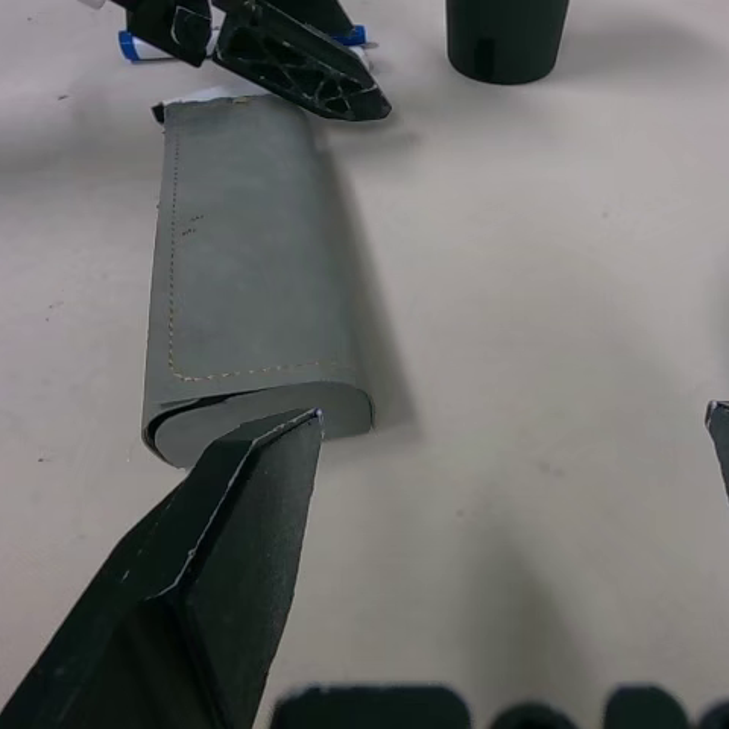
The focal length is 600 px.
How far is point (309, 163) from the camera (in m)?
0.217
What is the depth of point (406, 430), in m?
0.171
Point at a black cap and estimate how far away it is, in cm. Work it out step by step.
Location: (501, 41)
Endpoints: (448, 41), (559, 41)
Apparent size = 559 − 448 = 111 px
Real size ≈ 5.3 cm
Depth = focal length × real size / apparent size = 600 × 5.3 / 111 = 28.6 cm
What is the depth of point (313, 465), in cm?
10.3
